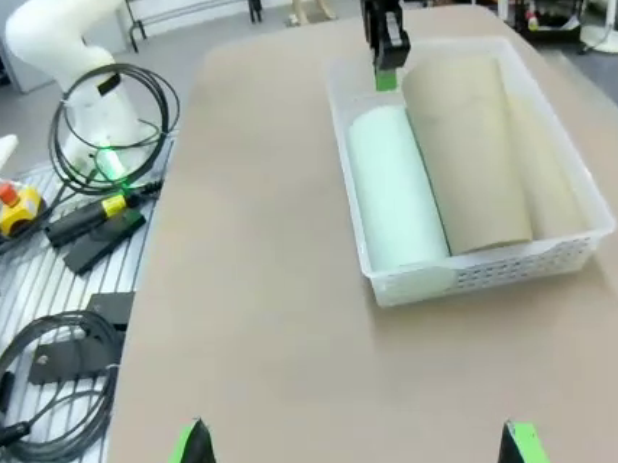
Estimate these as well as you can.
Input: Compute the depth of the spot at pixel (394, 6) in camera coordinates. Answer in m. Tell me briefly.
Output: The spot at pixel (394, 6) is at a depth of 0.46 m.
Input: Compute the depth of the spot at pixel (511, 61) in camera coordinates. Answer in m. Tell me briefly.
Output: The spot at pixel (511, 61) is at a depth of 0.53 m.
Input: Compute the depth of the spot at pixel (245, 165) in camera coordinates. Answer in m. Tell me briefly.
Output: The spot at pixel (245, 165) is at a depth of 0.67 m.
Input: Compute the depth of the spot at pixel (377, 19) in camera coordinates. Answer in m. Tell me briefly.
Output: The spot at pixel (377, 19) is at a depth of 0.47 m.
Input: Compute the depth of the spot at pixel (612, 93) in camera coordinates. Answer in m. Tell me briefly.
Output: The spot at pixel (612, 93) is at a depth of 2.25 m.
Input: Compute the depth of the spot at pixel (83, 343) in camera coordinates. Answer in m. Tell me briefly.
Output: The spot at pixel (83, 343) is at a depth of 0.67 m.
